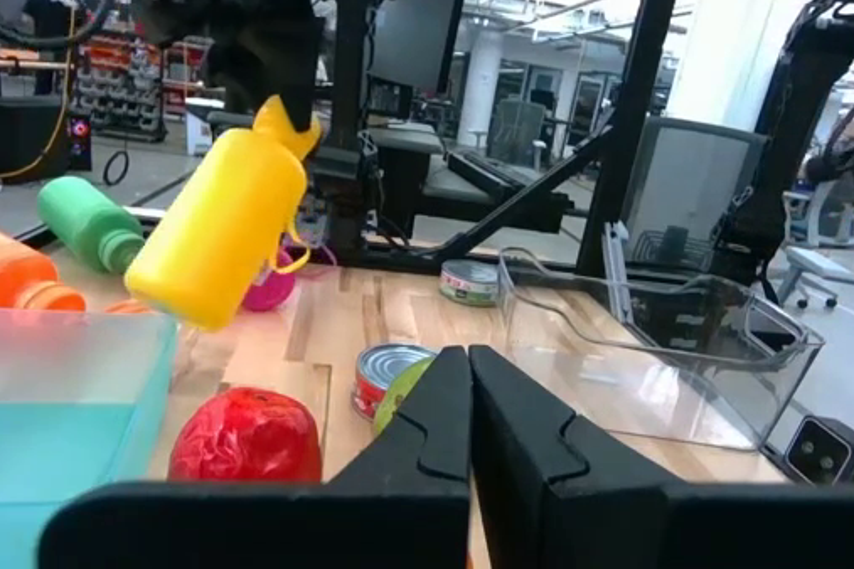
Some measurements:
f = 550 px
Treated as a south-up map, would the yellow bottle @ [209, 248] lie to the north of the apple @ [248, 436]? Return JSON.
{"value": "no"}

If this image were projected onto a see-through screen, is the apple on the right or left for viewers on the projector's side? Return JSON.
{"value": "left"}

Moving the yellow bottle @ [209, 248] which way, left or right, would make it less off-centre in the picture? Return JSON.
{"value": "right"}

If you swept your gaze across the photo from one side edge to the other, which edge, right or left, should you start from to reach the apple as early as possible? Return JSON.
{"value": "left"}

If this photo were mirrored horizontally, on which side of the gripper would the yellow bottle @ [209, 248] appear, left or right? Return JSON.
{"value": "right"}

